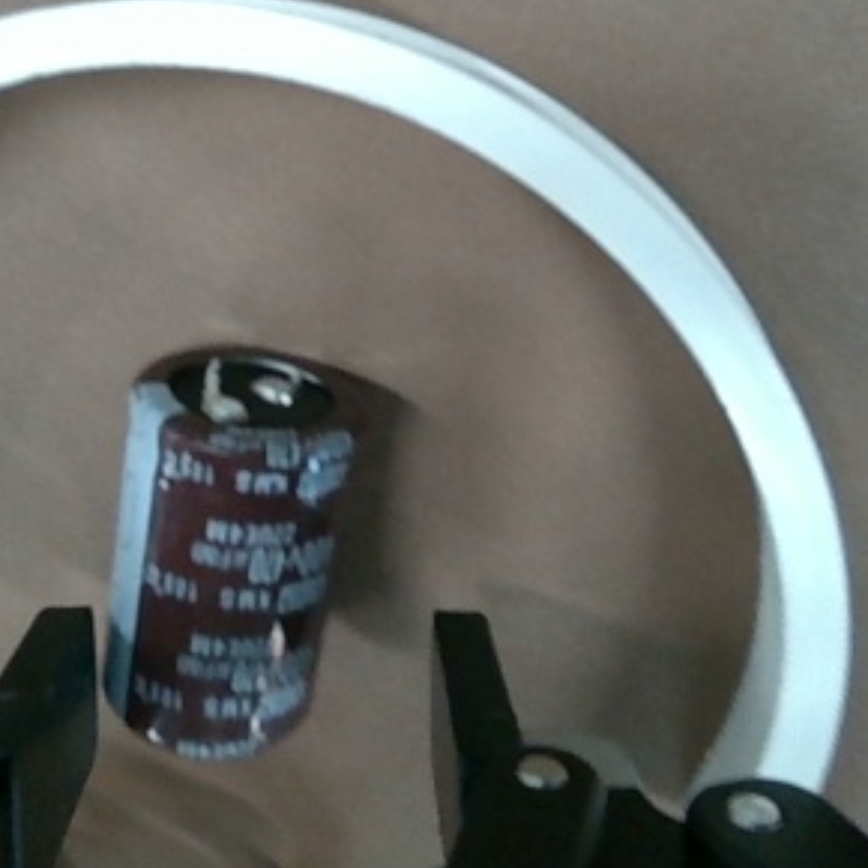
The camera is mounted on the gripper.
**How long is it, the brown cylindrical electrolytic capacitor? (in centimeters) Leave out the unit.**
5.2

**6.3 centimetres of clearance, enough for the brown cylindrical electrolytic capacitor?**
Yes

**How far does the camera sit from the brown cylindrical electrolytic capacitor? (in centimeters) Leave out the unit.**
13.7

